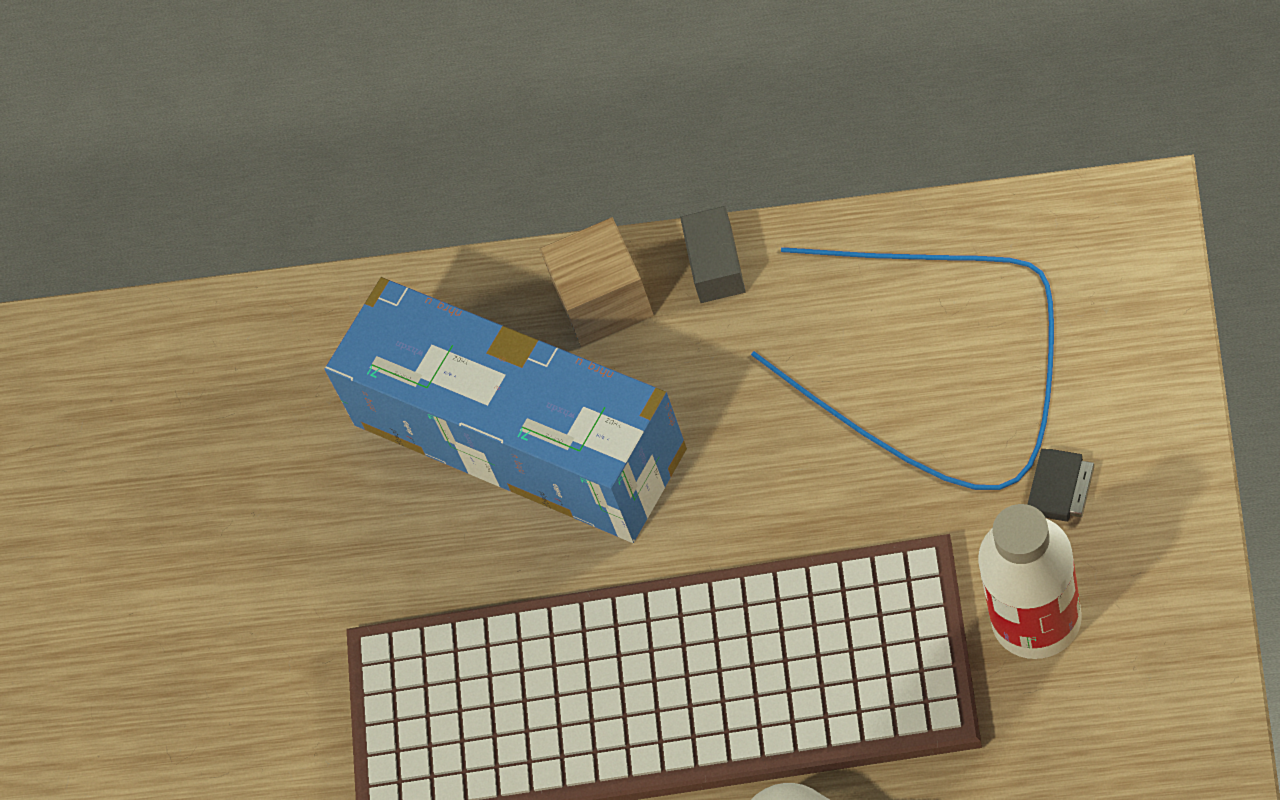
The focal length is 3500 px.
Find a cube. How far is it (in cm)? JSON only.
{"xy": [597, 281], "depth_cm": 209.6}
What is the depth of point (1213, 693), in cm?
196.0
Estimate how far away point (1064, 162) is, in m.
2.990
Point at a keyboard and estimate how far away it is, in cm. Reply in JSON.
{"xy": [669, 682], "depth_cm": 200.1}
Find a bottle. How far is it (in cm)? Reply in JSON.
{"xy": [1030, 583], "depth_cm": 191.0}
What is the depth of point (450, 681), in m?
2.029
